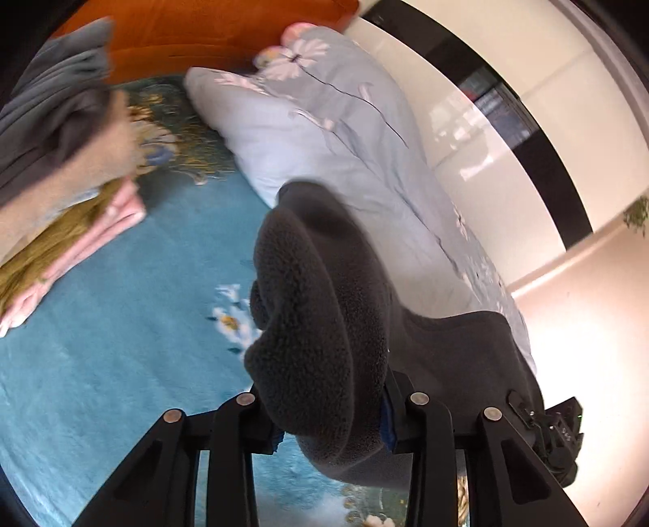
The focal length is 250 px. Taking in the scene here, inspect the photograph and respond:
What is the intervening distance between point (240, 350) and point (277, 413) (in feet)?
0.918

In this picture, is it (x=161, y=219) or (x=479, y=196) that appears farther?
(x=479, y=196)

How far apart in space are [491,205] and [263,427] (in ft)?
4.877

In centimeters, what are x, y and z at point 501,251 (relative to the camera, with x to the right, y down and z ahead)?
(103.9, -18.0, 121.8)

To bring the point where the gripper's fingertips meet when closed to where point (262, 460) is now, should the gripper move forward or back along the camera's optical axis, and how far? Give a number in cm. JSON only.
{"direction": "forward", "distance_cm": 12.9}

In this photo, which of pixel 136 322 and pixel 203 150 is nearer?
pixel 136 322

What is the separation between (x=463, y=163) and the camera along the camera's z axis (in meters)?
1.102

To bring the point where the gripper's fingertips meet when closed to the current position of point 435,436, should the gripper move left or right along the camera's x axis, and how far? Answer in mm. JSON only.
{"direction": "right", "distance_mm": 31}

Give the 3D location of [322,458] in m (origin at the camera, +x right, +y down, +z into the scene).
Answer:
(-0.002, 0.066, 0.076)

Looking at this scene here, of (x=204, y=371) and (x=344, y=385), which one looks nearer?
(x=344, y=385)

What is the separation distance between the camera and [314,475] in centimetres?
28.4

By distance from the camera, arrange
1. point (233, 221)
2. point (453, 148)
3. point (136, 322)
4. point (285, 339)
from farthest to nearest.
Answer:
1. point (453, 148)
2. point (233, 221)
3. point (136, 322)
4. point (285, 339)

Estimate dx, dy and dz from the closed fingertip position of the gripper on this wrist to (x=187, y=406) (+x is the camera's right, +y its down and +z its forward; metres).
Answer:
(-0.171, 0.119, 0.113)

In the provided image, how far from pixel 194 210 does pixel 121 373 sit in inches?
11.01

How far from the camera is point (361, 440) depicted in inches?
3.29

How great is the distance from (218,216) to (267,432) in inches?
15.73

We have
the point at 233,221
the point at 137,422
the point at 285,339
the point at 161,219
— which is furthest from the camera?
the point at 233,221

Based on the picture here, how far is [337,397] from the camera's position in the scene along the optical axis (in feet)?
0.235

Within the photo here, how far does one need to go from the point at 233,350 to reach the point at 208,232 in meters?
0.193

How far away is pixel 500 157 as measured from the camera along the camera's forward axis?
977 millimetres

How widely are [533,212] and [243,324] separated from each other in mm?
1508

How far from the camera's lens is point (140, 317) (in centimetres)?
25.5

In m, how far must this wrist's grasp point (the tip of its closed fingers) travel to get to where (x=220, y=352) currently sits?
0.232

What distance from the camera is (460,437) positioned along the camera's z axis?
0.060 meters

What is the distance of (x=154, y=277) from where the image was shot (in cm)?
28.8

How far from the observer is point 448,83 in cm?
92.0

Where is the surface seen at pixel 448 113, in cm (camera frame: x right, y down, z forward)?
(65.8, -90.8, 101.2)
